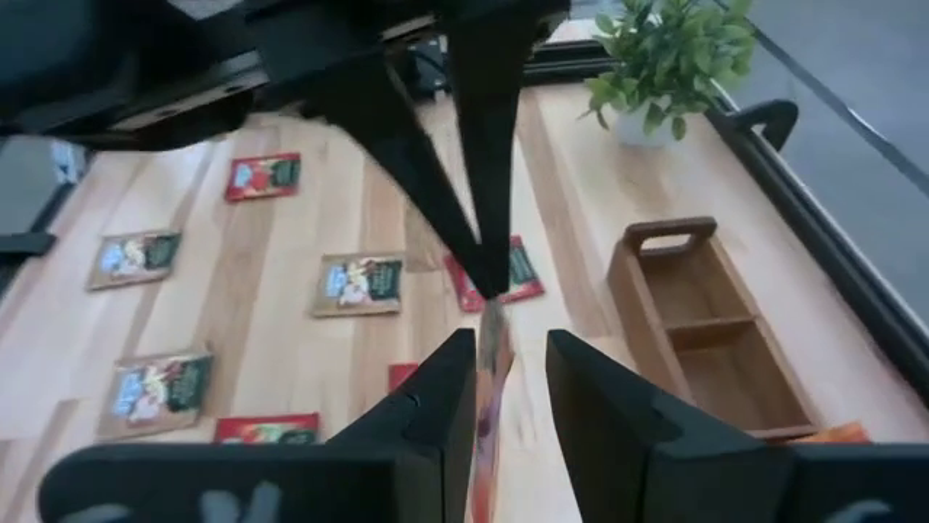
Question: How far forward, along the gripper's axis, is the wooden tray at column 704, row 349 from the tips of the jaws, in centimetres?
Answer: Roughly 20.8 cm.

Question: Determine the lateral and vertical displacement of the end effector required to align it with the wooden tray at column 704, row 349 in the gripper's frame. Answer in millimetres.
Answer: 165 mm to the right, then 125 mm down.

